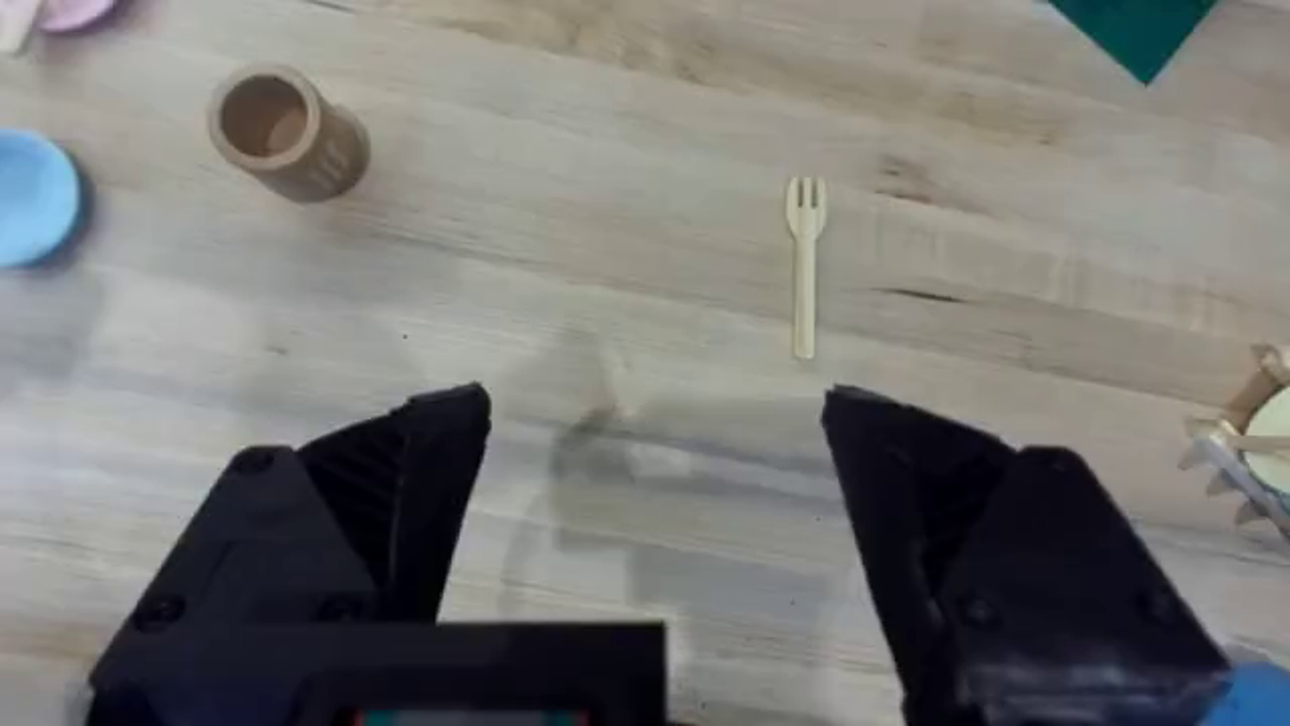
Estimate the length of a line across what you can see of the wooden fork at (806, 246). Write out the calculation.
Physical size ~ 11.3 cm
Edges: (806, 178), (806, 359)
Size in the image = 359 - 178 = 181 px
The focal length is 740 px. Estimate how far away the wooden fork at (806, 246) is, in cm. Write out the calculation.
Distance from the camera = focal length * physical size / size in the image = 740 * 11.3 / 181 = 46.2 cm
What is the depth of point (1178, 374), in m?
0.47
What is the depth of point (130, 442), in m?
0.42
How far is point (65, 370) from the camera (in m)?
0.42
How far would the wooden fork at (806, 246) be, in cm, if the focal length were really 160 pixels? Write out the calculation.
Distance from the camera = focal length * physical size / size in the image = 160 * 11.3 / 181 = 10.0 cm
